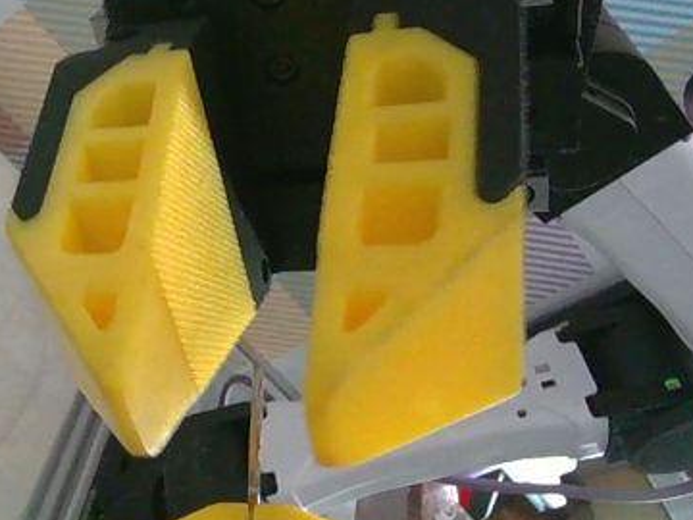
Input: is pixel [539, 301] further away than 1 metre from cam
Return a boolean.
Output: false
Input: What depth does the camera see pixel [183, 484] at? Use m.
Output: approximately 0.444 metres
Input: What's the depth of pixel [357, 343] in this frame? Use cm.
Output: approximately 8.9 centimetres
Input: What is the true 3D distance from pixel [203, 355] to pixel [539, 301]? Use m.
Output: approximately 0.633 metres
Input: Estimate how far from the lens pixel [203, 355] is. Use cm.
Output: approximately 11.8 centimetres
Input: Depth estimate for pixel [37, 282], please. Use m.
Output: approximately 0.101 metres
